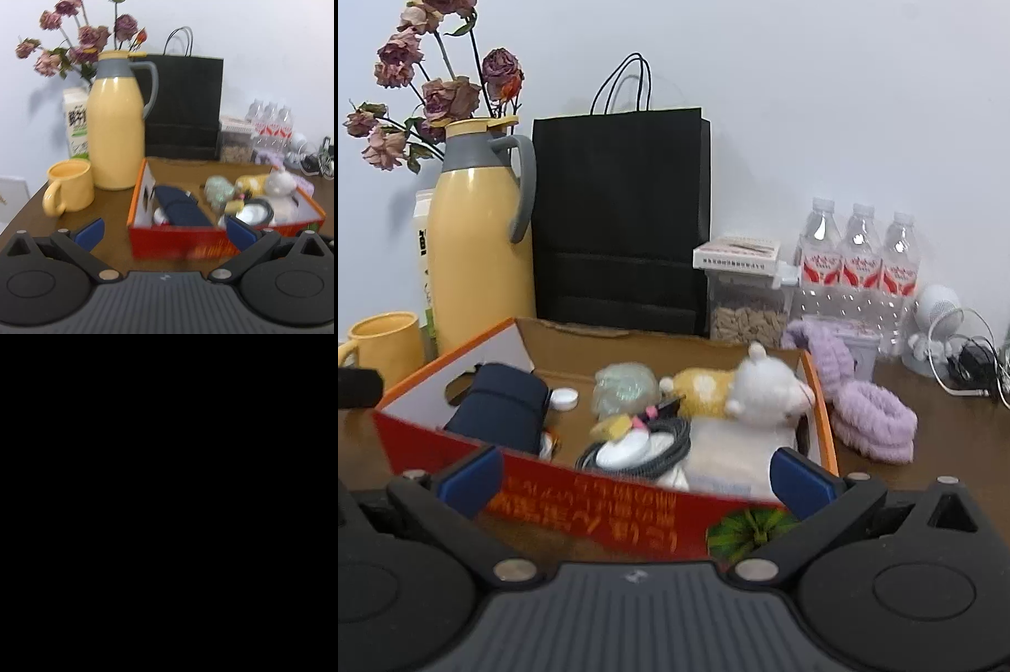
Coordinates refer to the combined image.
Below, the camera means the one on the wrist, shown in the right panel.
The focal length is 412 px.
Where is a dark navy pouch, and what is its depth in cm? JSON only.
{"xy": [506, 407], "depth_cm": 31.1}
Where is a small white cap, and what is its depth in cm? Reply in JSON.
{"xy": [564, 397], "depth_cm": 42.3}
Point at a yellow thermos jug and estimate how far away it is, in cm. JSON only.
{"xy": [479, 242], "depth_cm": 43.6}
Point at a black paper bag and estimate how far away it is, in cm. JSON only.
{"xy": [620, 213], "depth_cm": 52.8}
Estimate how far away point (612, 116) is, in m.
0.486
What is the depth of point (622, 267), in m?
0.549
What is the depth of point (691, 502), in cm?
20.8
